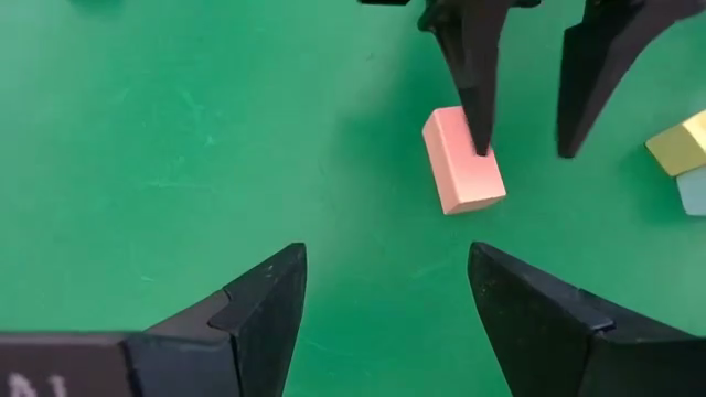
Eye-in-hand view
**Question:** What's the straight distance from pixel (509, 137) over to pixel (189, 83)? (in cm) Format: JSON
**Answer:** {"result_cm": 22.5}

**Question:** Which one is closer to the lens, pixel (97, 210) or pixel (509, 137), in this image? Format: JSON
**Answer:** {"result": "pixel (97, 210)"}

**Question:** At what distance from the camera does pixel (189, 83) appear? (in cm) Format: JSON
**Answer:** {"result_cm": 24.1}

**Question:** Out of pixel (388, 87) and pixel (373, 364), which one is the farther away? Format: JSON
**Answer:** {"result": "pixel (388, 87)"}

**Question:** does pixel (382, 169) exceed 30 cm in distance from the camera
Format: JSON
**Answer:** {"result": false}

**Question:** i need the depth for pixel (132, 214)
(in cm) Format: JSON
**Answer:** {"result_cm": 21.4}

